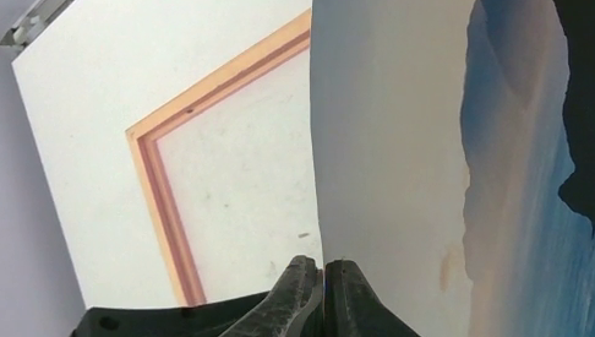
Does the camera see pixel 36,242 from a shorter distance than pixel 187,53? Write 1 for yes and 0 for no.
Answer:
0
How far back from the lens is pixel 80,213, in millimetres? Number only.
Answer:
701
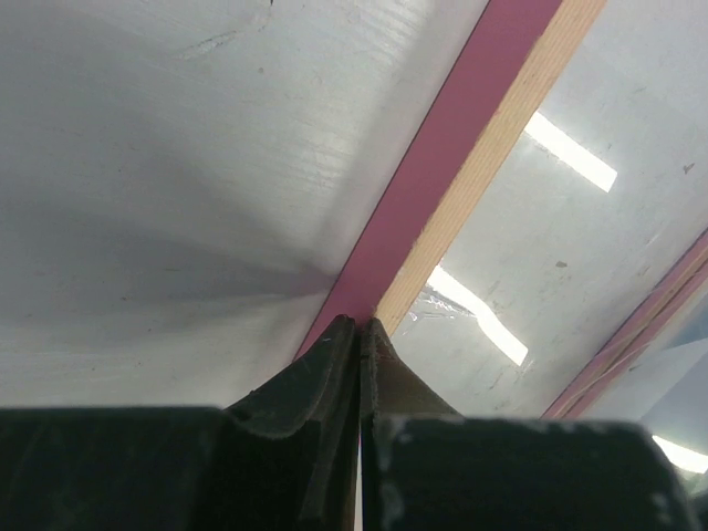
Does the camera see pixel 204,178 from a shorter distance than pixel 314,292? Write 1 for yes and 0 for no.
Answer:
1
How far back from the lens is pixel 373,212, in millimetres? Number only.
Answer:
148
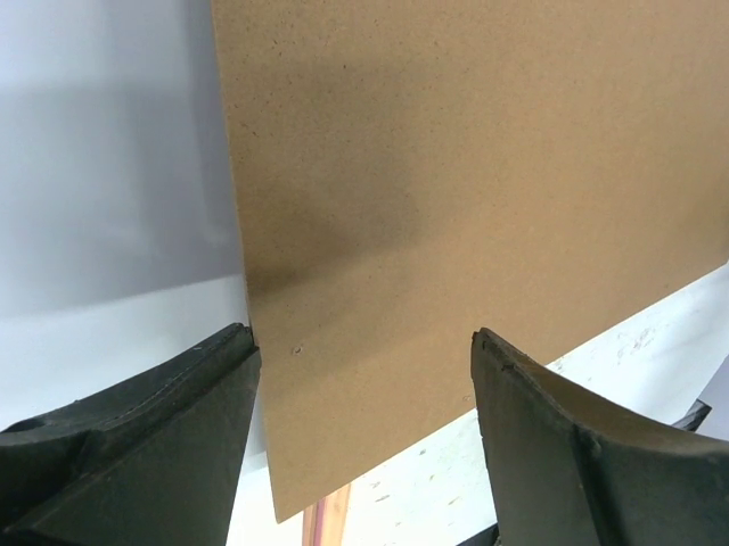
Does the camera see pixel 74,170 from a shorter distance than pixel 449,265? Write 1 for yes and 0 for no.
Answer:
1
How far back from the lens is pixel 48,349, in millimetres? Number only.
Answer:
158
